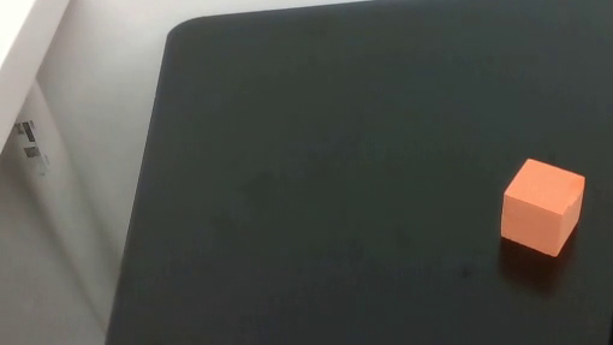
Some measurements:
Prompt: For my lab report, what is the width of the orange cube at (543,196)? Tell me briefly.
Response: Roughly 4.9 cm.

Prompt: Compute the depth of the orange cube at (543,196) in camera coordinates. Tell me briefly.
Response: The depth is 42.4 cm.

